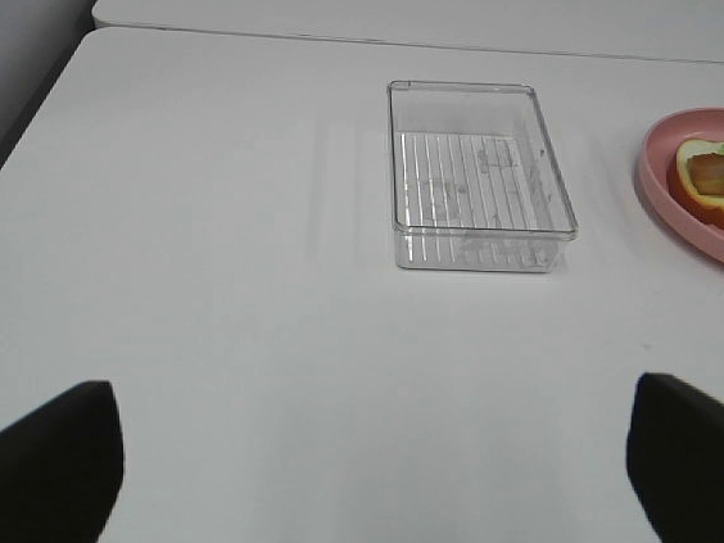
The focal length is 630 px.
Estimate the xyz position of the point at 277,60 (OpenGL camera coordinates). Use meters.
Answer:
(-0.087, 0.219, -0.658)

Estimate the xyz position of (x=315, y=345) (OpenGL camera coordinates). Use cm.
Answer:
(-3.2, -5.0, -42.9)

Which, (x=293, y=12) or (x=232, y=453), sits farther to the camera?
(x=293, y=12)

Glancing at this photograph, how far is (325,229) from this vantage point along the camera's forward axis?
1.648 ft

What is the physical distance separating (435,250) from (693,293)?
7.83 inches

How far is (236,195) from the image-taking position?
52.2 centimetres

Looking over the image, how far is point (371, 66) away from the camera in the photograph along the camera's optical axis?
26.09 inches

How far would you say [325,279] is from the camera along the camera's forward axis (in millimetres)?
469

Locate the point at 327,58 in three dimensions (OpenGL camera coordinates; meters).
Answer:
(-0.036, 0.225, -0.667)

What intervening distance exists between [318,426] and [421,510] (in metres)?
0.077

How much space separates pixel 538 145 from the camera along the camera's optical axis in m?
0.533

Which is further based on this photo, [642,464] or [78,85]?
[78,85]

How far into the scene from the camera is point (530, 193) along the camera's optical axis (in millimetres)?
543

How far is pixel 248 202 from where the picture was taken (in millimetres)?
518

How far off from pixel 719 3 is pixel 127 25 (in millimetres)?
724

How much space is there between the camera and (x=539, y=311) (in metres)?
0.460

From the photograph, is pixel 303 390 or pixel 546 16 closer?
pixel 303 390

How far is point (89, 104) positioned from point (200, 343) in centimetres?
29.8

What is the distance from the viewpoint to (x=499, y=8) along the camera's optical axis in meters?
0.761

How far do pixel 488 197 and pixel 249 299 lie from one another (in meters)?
0.223

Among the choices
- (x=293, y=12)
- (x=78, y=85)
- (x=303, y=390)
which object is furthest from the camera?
(x=293, y=12)

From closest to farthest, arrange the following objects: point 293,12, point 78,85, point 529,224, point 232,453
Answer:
1. point 232,453
2. point 529,224
3. point 78,85
4. point 293,12

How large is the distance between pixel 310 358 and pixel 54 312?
0.175 meters
